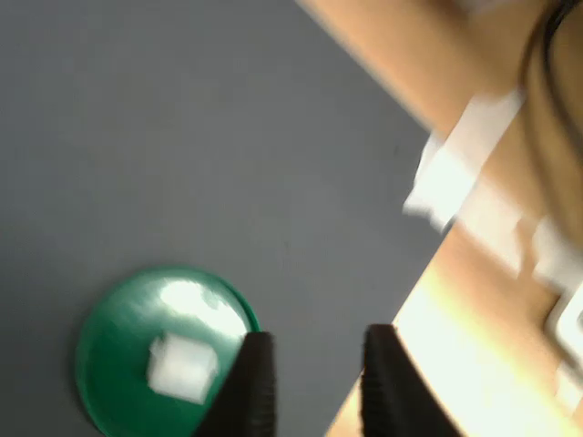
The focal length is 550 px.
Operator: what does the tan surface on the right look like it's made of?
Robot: Wood or wood-look laminate
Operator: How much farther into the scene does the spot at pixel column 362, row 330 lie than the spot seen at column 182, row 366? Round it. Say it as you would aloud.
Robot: Four centimetres
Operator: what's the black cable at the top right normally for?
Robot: It normally carries power or signals between devices.
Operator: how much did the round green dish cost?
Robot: Can't tell from the photo
